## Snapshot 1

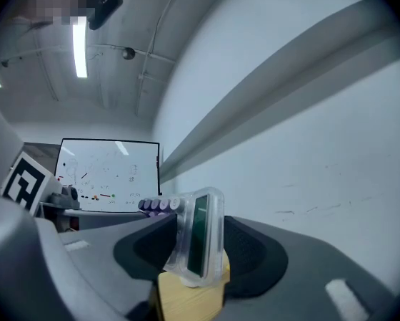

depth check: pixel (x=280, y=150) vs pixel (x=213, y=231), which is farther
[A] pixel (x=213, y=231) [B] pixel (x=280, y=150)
B
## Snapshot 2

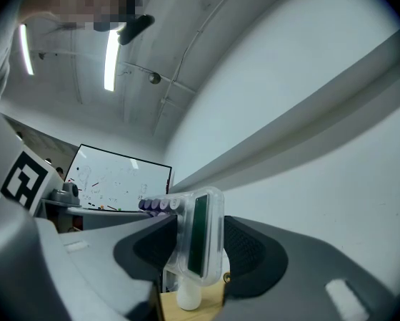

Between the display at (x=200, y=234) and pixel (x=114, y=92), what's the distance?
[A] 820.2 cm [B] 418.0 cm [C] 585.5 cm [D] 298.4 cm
D
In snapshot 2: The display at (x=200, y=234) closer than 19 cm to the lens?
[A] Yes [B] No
A
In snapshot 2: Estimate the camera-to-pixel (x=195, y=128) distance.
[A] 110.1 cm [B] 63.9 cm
A
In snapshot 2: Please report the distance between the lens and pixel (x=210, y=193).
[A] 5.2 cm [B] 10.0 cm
B
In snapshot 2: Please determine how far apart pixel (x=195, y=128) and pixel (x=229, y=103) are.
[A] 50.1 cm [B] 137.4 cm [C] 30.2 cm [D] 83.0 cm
A
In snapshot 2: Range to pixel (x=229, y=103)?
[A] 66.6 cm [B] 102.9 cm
A
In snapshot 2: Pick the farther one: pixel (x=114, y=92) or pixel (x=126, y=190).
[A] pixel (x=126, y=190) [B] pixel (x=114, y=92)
B
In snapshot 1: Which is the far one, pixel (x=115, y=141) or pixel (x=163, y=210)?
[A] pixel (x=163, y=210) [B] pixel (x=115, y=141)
B
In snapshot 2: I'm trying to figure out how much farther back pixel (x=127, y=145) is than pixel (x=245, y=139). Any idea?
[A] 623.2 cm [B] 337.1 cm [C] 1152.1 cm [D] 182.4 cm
D
